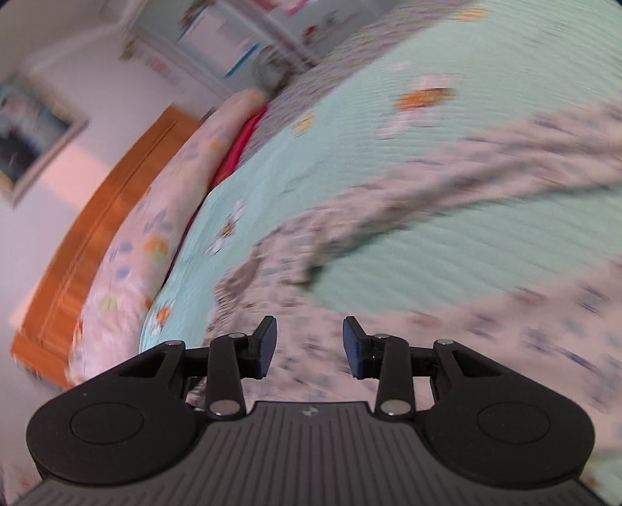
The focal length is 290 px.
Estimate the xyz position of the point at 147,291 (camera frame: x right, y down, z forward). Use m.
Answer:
(-0.507, 0.111, 0.776)

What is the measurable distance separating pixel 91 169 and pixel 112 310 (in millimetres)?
1069

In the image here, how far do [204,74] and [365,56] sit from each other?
203.6 centimetres

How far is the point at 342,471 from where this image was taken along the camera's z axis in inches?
1.59

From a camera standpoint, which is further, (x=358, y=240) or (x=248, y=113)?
(x=248, y=113)

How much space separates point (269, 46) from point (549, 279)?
252.9 cm

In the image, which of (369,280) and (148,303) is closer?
(369,280)

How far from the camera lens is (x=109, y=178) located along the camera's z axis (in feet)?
3.884

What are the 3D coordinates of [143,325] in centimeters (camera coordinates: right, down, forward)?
(-51.1, 21.1, 74.8)

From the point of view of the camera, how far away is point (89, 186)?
4.004ft

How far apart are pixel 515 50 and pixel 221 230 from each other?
790 mm

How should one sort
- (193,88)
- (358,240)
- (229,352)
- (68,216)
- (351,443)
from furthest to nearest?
(193,88) > (68,216) > (358,240) > (229,352) > (351,443)

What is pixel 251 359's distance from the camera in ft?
0.315

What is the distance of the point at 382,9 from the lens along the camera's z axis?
61.10 inches

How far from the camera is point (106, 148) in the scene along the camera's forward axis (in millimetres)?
1349

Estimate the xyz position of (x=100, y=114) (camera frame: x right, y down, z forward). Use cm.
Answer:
(-138.1, -91.1, 133.8)

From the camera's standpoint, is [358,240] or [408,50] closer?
[358,240]

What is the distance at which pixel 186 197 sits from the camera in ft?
3.287

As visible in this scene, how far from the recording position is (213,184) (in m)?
1.170

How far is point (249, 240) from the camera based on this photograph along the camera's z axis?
608mm

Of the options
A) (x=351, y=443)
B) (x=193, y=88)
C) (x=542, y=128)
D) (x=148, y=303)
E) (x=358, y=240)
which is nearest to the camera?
(x=351, y=443)

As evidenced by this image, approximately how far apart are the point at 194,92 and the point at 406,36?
2067mm

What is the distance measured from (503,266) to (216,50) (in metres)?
2.677
